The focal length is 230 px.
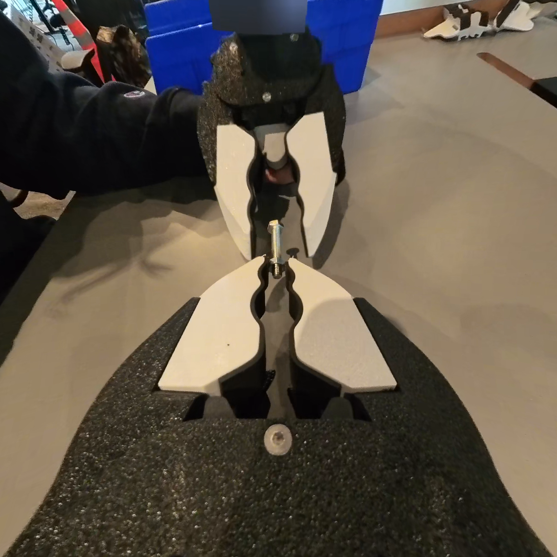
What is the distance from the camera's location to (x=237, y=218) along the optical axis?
0.153m

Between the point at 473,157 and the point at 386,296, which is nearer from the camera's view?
the point at 386,296

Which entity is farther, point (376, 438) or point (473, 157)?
point (473, 157)

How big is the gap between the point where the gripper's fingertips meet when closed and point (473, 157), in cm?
25.3

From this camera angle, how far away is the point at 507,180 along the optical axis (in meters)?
0.220

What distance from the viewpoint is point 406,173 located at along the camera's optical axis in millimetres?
239

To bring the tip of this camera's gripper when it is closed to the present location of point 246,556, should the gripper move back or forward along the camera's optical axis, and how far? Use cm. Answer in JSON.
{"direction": "back", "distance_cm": 10.7}

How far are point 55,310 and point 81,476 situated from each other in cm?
20.1

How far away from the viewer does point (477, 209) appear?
0.671 feet

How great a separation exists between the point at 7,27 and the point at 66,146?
0.090 metres

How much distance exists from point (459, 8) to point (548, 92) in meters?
0.272

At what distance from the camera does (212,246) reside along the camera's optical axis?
0.211 metres

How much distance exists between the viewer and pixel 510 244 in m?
0.182

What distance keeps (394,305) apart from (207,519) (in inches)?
6.23

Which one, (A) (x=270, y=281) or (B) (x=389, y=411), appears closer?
(B) (x=389, y=411)

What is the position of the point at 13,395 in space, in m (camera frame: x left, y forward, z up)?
(0.177, 0.155, -0.078)

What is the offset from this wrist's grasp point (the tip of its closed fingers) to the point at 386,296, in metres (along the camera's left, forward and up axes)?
(-0.078, 0.027, -0.023)

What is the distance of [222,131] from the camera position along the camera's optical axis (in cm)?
15.6

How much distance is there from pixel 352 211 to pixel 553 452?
0.193 metres

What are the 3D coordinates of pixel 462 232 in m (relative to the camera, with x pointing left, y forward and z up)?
(-0.152, 0.193, 0.038)

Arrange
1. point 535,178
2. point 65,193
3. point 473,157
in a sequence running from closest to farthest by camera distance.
point 535,178 → point 473,157 → point 65,193

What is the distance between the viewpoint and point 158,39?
24.7 centimetres

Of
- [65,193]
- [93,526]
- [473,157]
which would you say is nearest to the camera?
[93,526]

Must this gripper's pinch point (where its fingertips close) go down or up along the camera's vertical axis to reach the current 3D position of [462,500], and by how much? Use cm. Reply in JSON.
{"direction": "down", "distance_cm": 4.9}

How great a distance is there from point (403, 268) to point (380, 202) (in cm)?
7.6

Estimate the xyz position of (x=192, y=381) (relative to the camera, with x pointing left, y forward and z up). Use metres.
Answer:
(0.024, 0.064, -0.028)

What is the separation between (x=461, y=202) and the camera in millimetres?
211
